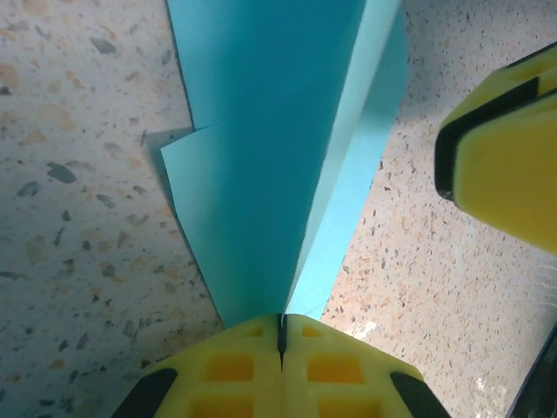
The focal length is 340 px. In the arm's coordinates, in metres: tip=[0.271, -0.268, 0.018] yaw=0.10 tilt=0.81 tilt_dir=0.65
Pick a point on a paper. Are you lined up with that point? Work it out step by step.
Paper: at (261, 157)
Where the gripper would land if lowered straight down: (263, 322)
Error right in the image ≈ -0.001 m
Error up in the image ≈ 0.048 m
Image right, in the arm's axes = (cos(yaw), sin(yaw)) = (cos(0.10), sin(0.10)) = (0.995, 0.100)
Image up, in the arm's axes = (-sin(yaw), cos(yaw)) = (-0.100, 0.995)
Move = error right × image right + error up × image up = -0.001 × (0.995, 0.100) + 0.048 × (-0.100, 0.995) = (-0.006, 0.048) m
Target = tip + move = (0.271, -0.268) + (-0.006, 0.048) = (0.265, -0.220) m
Distance to move = √((-0.006)² + 0.048²) = 0.048 m
Lined up (within 0.02 m)? 0.048 ≥ 0.02, so no
